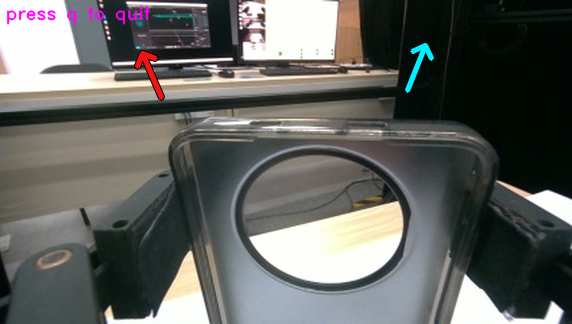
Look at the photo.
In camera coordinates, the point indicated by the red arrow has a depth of 1.43 m.
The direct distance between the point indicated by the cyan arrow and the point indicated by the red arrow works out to 1.34 m.
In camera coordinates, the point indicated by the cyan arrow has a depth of 1.30 m.
